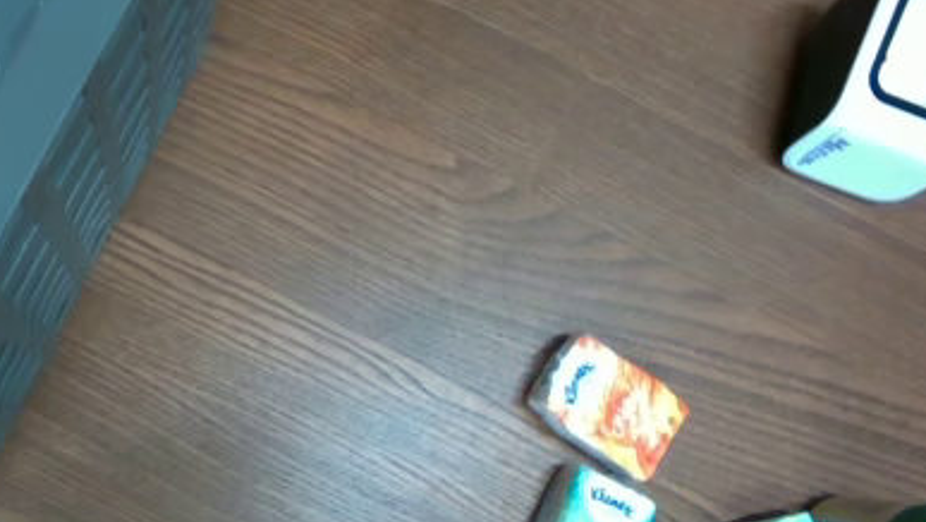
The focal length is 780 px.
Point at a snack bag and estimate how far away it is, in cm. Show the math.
Position in the image: (606, 405)
Edge pixels: (548, 366), (666, 444)
Apparent span = √((666 − 548)² + (444 − 366)²) = 141 px
Actual span ≈ 7.6 cm
Distance = focal length × actual span / apparent span = 780 × 7.6 / 141 = 42.0 cm
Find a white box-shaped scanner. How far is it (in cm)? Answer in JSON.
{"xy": [910, 49], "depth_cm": 43.6}
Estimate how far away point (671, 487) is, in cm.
45.1
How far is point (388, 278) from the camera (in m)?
0.443
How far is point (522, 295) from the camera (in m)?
0.455
